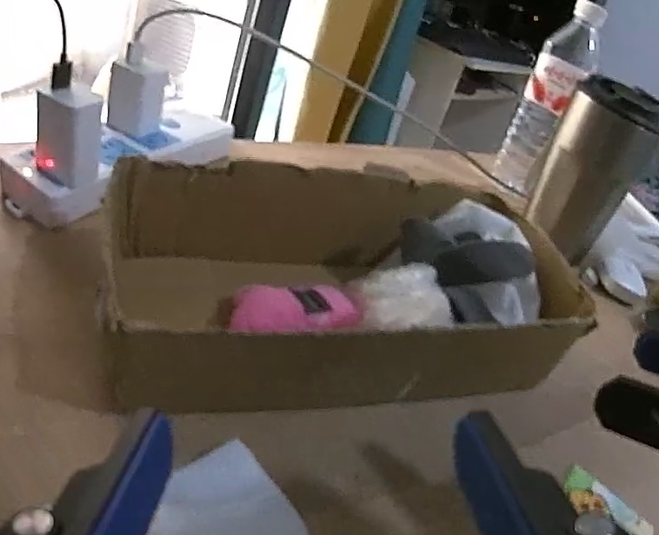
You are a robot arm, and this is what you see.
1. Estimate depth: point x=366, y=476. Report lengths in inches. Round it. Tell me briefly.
In camera coordinates, point x=366, y=476 has a depth of 9 inches.
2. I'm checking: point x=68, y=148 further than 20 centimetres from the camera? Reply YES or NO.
YES
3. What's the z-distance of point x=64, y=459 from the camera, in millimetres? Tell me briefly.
Point x=64, y=459 sits 196 millimetres from the camera.
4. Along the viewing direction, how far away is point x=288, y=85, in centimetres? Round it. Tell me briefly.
The depth of point x=288, y=85 is 111 centimetres.
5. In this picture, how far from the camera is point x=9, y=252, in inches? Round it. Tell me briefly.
From where the picture was taken, point x=9, y=252 is about 11 inches away.
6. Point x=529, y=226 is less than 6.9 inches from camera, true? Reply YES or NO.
NO
